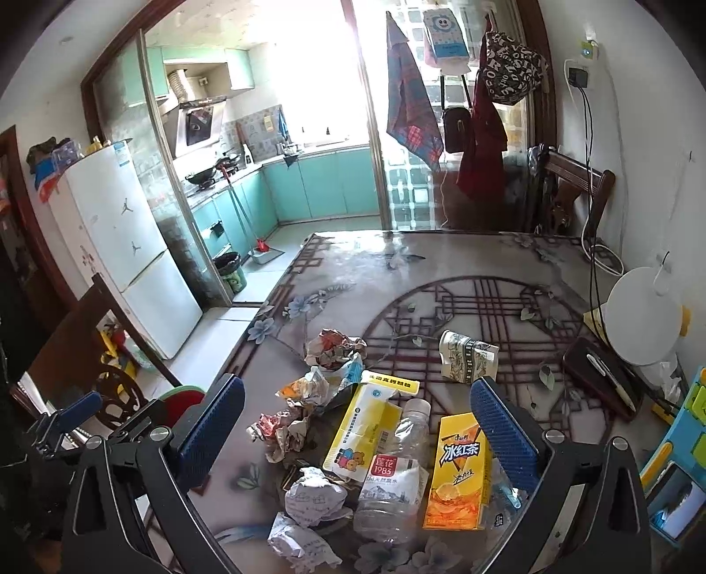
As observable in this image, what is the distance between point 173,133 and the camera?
67.49 inches

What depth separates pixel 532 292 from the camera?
445 millimetres

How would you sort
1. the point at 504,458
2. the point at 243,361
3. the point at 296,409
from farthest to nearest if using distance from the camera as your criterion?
the point at 243,361, the point at 296,409, the point at 504,458

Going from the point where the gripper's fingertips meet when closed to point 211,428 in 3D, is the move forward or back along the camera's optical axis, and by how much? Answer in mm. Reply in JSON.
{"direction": "back", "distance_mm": 50}

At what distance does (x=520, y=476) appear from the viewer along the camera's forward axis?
6.1cm

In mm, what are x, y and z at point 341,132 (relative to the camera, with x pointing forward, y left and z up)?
(2601, 133, 1824)

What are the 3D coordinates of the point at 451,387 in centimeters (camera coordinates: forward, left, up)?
(34.1, -13.3, -12.1)

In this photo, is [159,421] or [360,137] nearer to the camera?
[159,421]

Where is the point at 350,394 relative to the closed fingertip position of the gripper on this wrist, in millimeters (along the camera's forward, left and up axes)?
(188, 5, -82)

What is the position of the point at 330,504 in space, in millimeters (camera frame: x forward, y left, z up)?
(201, 22, -195)

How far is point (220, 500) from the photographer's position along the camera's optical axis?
0.248 metres

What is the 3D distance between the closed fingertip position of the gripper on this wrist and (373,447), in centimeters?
17.5

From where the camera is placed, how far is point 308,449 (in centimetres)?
30.4

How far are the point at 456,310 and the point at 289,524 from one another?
1.349ft

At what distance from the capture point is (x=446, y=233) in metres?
0.672

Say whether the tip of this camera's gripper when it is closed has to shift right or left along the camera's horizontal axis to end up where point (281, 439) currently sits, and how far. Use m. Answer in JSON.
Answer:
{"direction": "left", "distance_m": 0.085}

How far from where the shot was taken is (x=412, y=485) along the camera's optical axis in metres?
0.210

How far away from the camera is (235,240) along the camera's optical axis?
2220 mm

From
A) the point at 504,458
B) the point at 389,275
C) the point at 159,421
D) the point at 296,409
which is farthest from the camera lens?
the point at 389,275

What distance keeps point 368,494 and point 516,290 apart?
439 millimetres

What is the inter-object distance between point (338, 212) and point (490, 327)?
257.4 cm

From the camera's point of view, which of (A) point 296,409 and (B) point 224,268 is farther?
(B) point 224,268

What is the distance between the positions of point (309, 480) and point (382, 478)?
70mm

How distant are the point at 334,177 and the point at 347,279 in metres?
2.267

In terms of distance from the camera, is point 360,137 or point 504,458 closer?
point 504,458

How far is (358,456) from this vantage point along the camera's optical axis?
0.800 ft

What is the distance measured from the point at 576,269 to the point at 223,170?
8.169 ft
